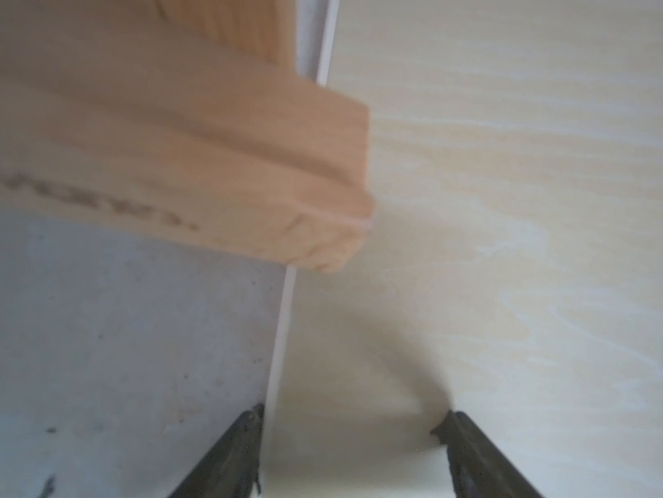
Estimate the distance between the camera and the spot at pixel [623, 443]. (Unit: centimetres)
8.7 cm
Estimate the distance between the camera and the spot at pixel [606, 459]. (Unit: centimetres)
8.6 cm
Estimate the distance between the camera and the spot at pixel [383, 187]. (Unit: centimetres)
9.3 cm
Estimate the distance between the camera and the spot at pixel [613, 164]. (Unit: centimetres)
9.6 cm
